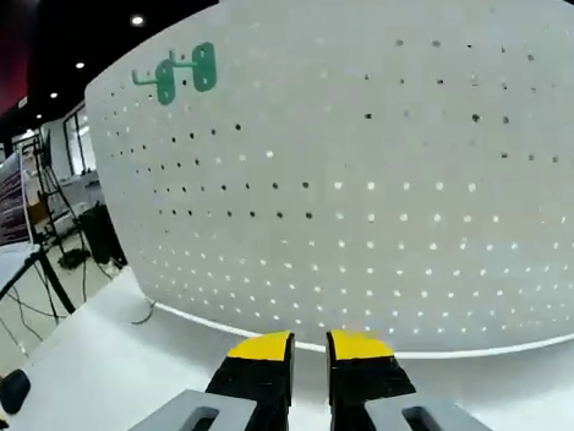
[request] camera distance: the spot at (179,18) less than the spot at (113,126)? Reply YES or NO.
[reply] NO.
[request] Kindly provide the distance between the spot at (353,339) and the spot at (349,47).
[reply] 6.8 in.
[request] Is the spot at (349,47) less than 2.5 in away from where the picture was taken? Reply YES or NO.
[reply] NO.
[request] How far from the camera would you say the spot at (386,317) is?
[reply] 8.9 in.
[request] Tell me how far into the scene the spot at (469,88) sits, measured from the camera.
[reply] 4.9 in.
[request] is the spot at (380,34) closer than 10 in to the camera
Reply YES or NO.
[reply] YES.
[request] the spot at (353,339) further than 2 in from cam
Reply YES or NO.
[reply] YES.
